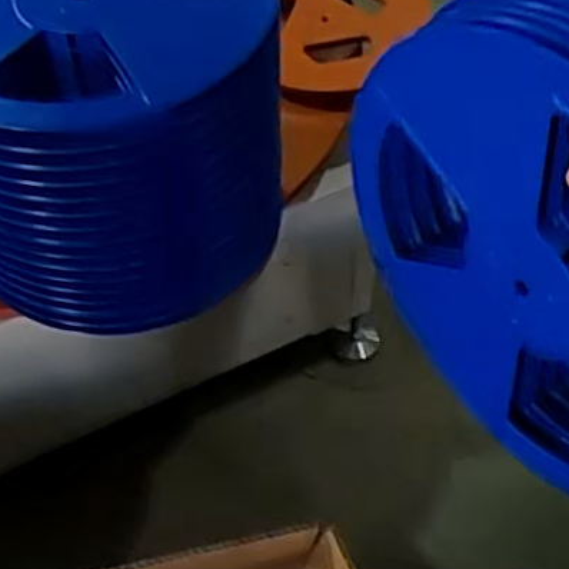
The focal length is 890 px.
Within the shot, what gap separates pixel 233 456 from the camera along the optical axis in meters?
1.35

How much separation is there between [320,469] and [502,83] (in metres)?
0.97

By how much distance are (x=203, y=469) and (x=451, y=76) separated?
0.95m

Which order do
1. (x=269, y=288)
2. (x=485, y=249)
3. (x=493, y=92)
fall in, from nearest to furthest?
(x=493, y=92)
(x=485, y=249)
(x=269, y=288)

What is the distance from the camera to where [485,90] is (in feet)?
1.61

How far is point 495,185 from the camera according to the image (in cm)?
52.3

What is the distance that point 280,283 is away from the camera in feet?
3.95

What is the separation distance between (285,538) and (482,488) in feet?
2.16

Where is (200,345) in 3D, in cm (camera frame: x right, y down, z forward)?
(-11.5, 8.4, 122.2)

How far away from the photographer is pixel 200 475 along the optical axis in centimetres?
132.9

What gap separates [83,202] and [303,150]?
454 mm

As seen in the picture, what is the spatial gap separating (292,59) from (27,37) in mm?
438

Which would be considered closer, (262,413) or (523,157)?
(523,157)

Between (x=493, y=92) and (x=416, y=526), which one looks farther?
(x=416, y=526)

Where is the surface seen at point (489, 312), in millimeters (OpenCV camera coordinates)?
(135, 18, 585)

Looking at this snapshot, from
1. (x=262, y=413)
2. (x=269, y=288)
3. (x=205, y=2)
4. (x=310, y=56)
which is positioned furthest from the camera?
(x=262, y=413)

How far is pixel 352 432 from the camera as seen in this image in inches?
53.99

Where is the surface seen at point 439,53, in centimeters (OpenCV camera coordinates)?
(8.7, -12.9, 49.7)

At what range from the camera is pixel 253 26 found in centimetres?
70.6

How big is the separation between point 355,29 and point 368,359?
1.764 ft

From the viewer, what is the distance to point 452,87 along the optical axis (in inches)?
19.91

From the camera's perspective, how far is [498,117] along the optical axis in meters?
0.49

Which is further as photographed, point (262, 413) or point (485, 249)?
point (262, 413)
